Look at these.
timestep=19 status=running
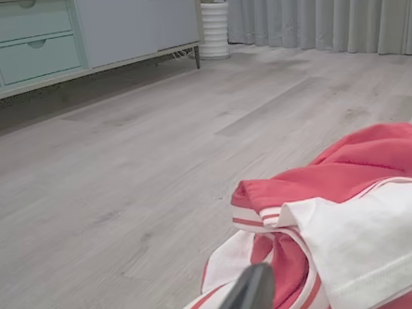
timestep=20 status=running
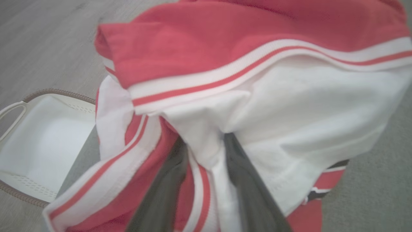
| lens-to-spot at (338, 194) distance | 0.13 m |
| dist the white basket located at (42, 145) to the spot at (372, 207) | 0.63 m |
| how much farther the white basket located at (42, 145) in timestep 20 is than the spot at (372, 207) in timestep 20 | 0.26 m |
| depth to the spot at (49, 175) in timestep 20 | 0.36 m |
